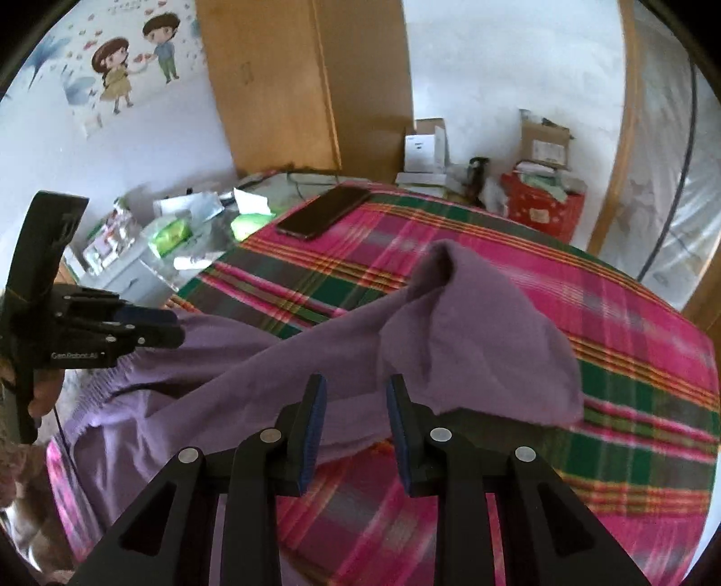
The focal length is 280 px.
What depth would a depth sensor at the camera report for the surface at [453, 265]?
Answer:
roughly 16.6 cm
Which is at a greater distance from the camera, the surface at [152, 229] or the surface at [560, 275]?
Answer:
the surface at [152, 229]
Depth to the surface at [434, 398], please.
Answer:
roughly 15.3 cm
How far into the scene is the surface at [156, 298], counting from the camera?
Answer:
roughly 89.2 cm
